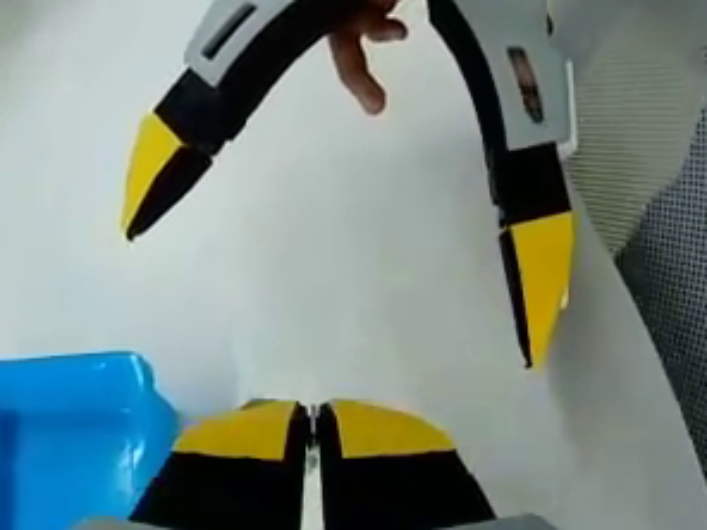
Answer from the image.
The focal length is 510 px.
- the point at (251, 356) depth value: 23.7 cm
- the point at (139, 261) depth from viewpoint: 26.7 cm
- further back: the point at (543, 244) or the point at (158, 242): The point at (158, 242)
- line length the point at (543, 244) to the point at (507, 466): 11.2 cm
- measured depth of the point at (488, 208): 27.9 cm
